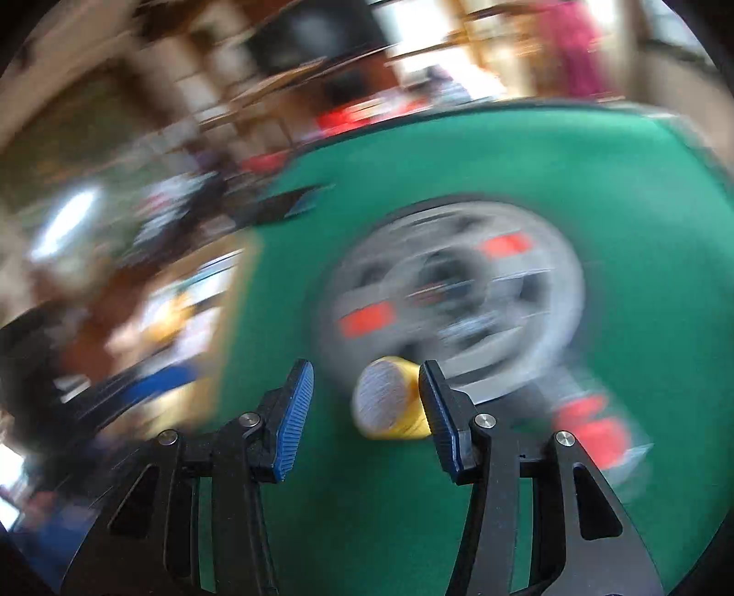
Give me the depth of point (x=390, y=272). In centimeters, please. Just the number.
23.4

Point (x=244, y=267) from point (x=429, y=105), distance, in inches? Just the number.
65.0

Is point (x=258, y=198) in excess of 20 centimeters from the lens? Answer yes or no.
Yes

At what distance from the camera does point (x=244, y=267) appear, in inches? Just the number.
14.2

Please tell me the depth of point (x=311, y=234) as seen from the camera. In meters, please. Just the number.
0.333

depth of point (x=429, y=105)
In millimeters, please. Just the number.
1403

